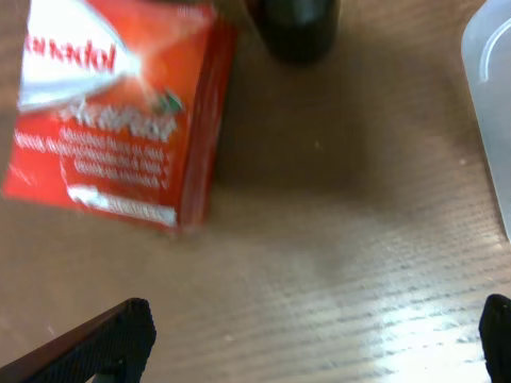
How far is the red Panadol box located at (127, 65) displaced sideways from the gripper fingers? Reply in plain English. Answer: Laterally, the red Panadol box lies away from the gripper tips by 6.4 cm left.
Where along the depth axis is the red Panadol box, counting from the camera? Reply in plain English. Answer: The distance from the camera to the red Panadol box is 12.2 cm.
